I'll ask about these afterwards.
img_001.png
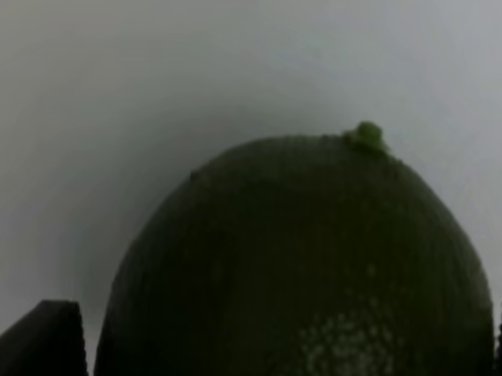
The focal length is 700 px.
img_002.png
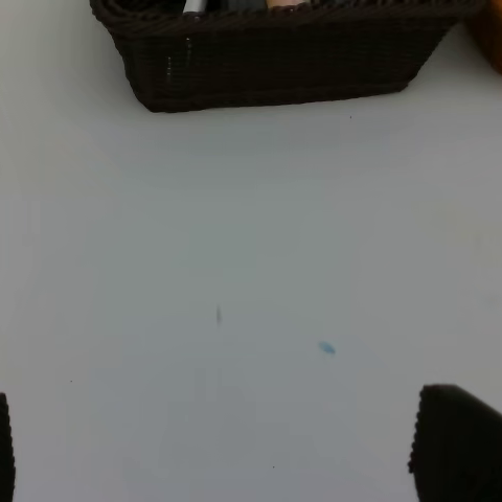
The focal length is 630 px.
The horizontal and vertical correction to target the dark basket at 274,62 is 0.061 m right and 0.019 m up.
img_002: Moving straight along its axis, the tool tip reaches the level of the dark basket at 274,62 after 0.411 m.
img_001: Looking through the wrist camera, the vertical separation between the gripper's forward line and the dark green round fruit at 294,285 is 0.024 m up.
